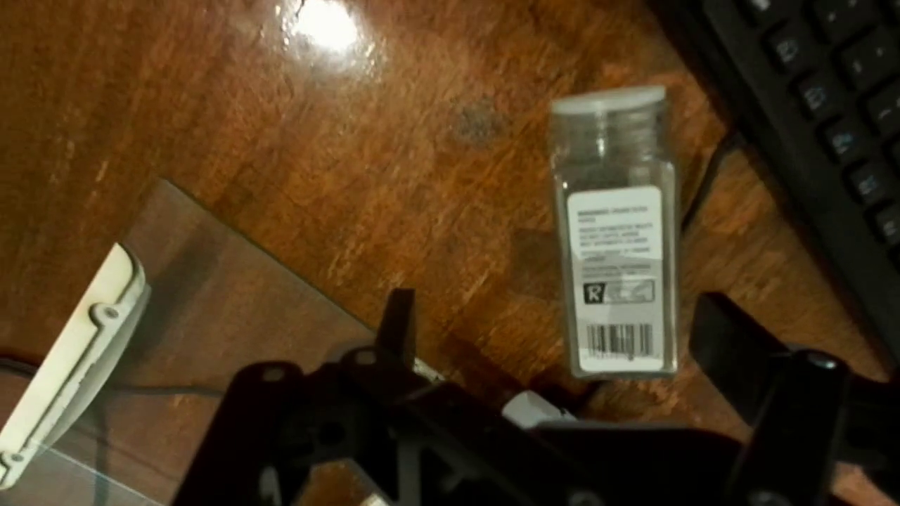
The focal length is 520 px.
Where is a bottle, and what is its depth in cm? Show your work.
Location: (614, 169)
Opposite edges: (559, 239), (679, 229)
Apparent span = sqrt((679 - 559)**2 + (239 - 229)**2) = 120 px
Physical span ~ 4.1 cm
Depth = focal length * physical span / apparent span = 520 * 4.1 / 120 = 17.8 cm
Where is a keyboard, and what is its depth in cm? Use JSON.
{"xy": [795, 58], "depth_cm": 17.2}
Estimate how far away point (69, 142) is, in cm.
23.9
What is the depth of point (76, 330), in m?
0.23
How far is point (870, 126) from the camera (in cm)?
18.0
